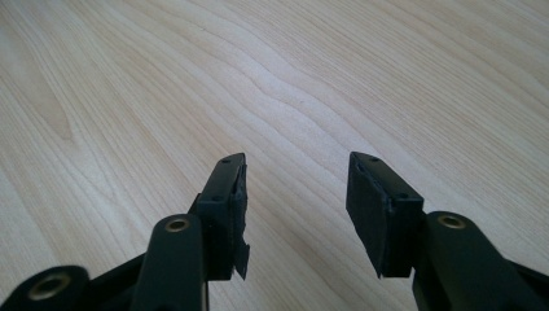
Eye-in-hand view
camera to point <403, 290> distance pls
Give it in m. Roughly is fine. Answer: 0.14
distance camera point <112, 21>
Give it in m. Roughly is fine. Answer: 0.21
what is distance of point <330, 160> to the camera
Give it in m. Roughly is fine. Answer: 0.16
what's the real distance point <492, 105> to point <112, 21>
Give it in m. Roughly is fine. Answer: 0.26
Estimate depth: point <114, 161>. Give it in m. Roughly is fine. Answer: 0.16
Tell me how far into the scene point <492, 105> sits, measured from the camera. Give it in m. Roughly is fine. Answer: 0.17
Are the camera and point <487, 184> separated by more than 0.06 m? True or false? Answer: True.
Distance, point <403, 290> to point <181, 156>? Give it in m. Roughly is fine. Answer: 0.14
